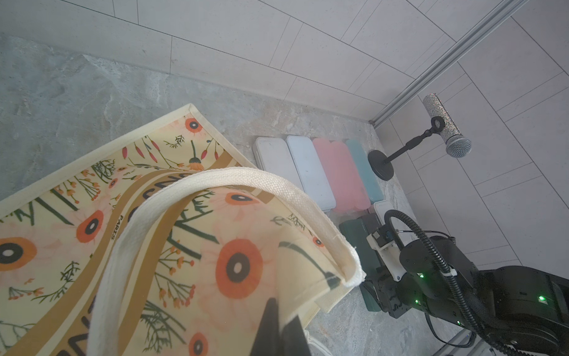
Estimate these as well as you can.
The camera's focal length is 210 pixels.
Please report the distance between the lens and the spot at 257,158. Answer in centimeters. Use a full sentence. The distance from the camera to the spot at 257,158 is 48.2 cm.
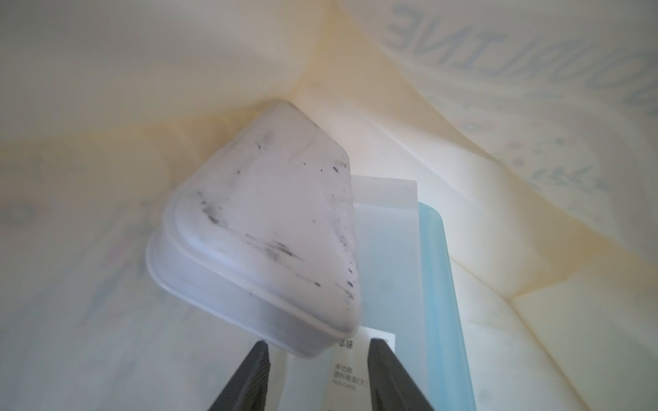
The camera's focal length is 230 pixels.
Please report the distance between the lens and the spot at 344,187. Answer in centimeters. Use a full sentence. The distance from the camera to the spot at 344,187 is 16.7 cm.
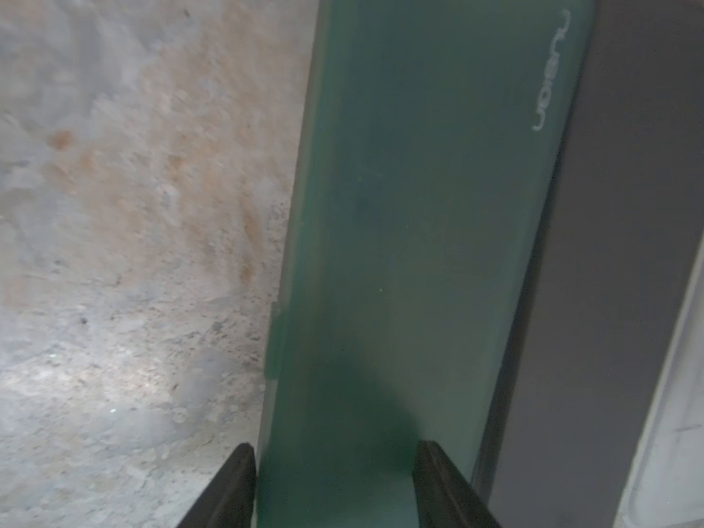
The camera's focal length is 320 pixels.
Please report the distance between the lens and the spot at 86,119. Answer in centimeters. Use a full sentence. The distance from the camera to the spot at 86,119 is 8.0 cm.
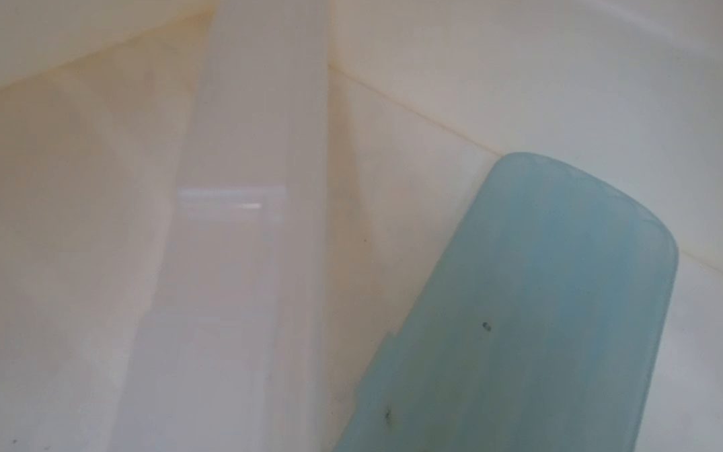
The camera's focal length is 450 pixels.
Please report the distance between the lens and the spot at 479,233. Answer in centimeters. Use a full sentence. The distance from the camera to the spot at 479,233 is 18.8 cm.
